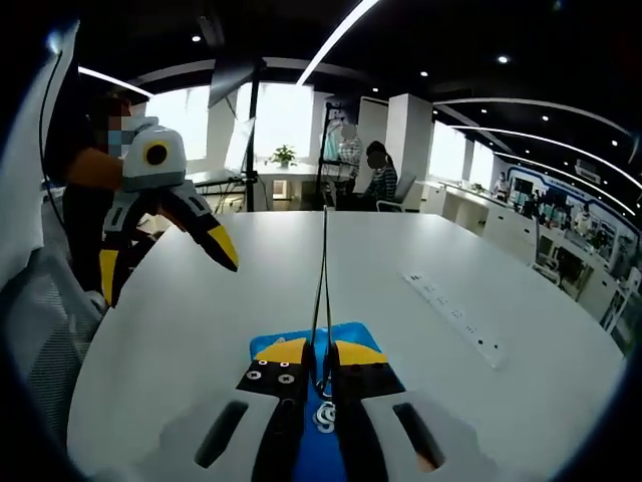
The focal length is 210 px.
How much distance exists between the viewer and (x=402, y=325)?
287mm

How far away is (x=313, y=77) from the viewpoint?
3.321 meters

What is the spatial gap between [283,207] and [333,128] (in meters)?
1.873

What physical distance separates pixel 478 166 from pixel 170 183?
671.2 cm

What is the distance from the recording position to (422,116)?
3454 millimetres

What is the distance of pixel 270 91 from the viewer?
3.350 meters

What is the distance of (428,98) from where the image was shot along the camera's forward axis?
3278mm

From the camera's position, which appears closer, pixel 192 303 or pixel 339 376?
pixel 339 376

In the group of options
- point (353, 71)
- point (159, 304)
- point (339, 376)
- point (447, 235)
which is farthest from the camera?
point (353, 71)

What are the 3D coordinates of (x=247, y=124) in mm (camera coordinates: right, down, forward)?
(-322, -521, 763)

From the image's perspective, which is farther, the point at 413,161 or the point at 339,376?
the point at 413,161

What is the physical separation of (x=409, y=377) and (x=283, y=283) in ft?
0.827

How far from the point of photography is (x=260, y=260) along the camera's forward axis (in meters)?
0.427

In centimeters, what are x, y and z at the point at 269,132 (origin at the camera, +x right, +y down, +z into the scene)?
(-104.6, -223.8, 367.1)

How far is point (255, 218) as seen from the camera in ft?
2.214

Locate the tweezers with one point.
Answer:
(323,272)

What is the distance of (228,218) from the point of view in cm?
65.5

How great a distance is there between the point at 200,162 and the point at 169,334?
175.92 inches
